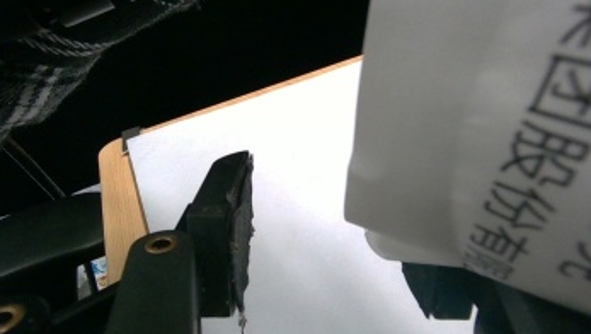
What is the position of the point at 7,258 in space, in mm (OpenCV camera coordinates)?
(-257, 81, 322)

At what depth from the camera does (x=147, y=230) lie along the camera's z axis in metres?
0.29

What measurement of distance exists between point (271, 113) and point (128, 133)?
6.30 inches

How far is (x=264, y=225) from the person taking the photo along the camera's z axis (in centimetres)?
25.1

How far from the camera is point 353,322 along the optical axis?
19.4cm

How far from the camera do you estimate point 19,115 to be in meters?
0.10

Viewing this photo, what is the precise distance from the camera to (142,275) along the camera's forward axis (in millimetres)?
64

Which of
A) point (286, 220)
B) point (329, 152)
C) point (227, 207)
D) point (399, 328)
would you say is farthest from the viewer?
point (329, 152)

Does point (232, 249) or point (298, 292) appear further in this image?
point (298, 292)

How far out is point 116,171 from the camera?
0.37 m

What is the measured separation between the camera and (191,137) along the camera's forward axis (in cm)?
35.5

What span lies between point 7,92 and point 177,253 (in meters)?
0.07

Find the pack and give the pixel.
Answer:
(508,118)

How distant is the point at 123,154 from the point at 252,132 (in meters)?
0.15

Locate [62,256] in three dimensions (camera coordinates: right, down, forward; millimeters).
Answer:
(-209, 80, 324)

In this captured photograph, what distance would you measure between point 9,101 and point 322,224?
0.19 m

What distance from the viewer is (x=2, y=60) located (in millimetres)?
84

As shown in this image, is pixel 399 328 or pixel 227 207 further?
pixel 399 328
